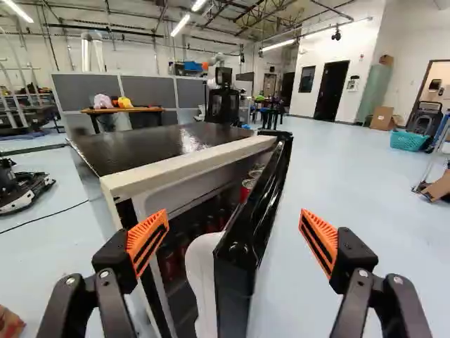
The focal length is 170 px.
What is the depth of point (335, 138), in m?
4.103
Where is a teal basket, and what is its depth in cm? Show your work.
Position in the image: (408, 141)
Endpoints: (406, 151), (410, 132)
Span in pixels = √((410 − 406)² + (151 − 132)²) = 19 px
Real span ≈ 35.4 cm
Distance from the camera = focal length × real span ÷ span in pixels = 170 × 35.4 ÷ 19 = 316.7 cm
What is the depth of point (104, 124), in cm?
262.3
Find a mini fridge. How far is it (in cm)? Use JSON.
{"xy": [169, 141], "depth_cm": 41.3}
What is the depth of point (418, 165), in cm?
259.5
